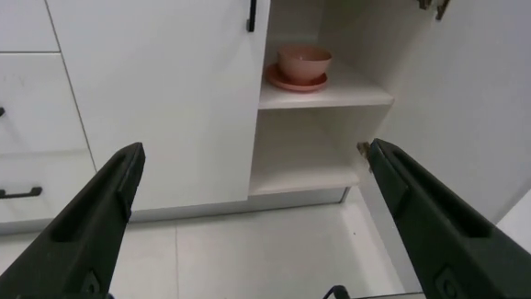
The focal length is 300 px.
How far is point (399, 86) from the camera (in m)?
0.775
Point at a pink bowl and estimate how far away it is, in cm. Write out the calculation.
Location: (306, 70)
Opposite edges: (278, 64), (328, 64)
Apparent span = 328 - 278 = 50 px
True span ≈ 12.7 cm
Depth = focal length × true span / apparent span = 300 × 12.7 / 50 = 76.2 cm
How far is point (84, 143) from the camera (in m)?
0.683
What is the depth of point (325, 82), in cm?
80.4
